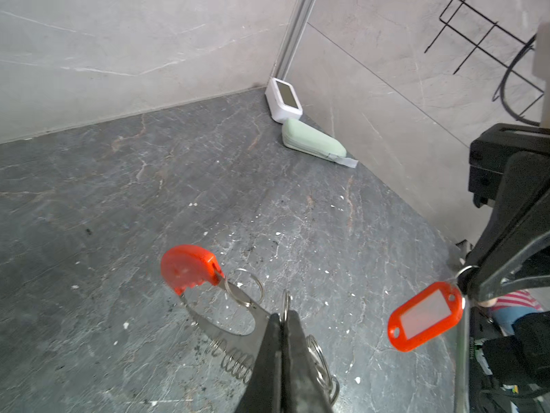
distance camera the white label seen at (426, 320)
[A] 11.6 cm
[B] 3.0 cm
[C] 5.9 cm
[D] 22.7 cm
A
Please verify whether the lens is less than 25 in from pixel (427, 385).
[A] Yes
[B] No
A
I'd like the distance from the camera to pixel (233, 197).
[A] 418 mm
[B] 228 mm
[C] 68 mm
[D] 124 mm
A
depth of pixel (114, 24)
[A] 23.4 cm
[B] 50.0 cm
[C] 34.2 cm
C
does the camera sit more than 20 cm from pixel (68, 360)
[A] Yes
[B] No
A
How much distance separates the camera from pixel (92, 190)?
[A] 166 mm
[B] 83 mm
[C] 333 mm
C
